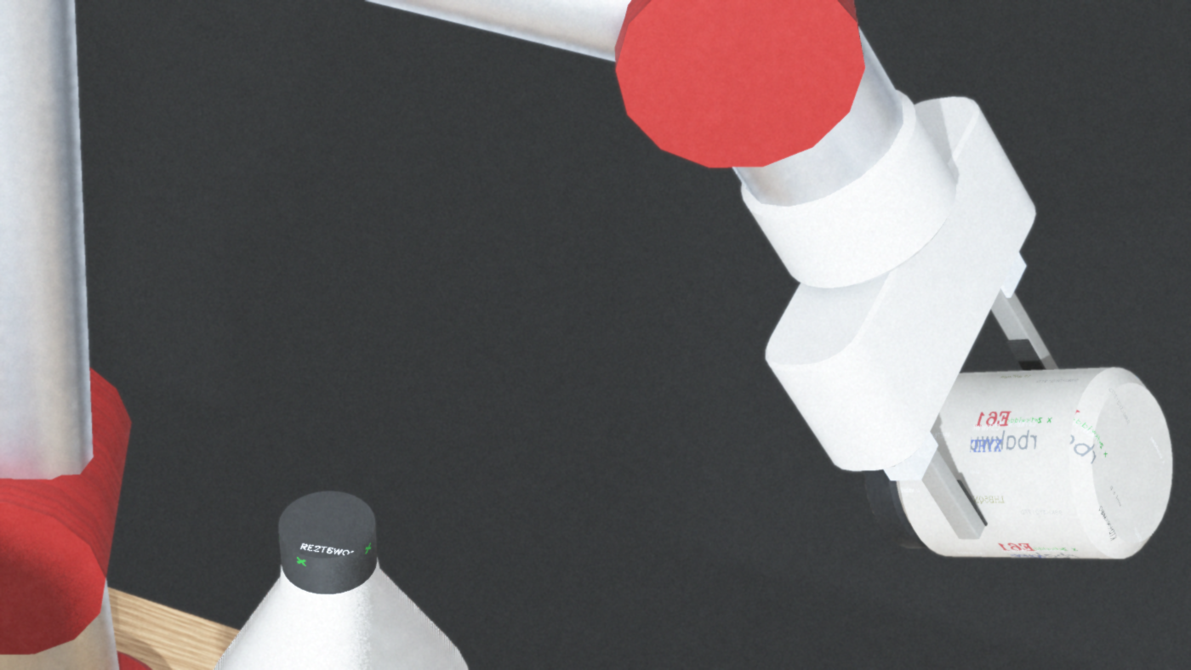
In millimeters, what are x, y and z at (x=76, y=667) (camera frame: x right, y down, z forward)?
(-206, 132, 1086)

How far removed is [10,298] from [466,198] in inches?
60.77

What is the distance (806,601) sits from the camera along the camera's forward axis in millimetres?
2106

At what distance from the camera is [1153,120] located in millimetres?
2603

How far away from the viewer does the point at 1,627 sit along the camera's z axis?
1042 millimetres

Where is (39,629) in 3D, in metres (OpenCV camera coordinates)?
(-0.212, 0.113, 1.043)

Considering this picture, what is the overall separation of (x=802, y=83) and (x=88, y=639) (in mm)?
384

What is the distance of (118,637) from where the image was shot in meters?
1.24

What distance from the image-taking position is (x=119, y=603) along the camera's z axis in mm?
1251

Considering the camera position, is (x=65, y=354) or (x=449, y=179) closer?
(x=65, y=354)

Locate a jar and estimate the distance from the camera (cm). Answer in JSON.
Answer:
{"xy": [1040, 467], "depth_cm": 101.0}

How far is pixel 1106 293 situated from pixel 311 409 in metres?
0.70

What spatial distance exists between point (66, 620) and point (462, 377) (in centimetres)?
126.8

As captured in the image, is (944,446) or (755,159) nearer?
(755,159)

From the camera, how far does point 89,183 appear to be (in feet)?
8.22

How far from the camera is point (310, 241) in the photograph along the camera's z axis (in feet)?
8.02

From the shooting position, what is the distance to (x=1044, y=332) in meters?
2.36

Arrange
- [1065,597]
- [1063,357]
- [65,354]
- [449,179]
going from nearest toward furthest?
[65,354], [1065,597], [1063,357], [449,179]
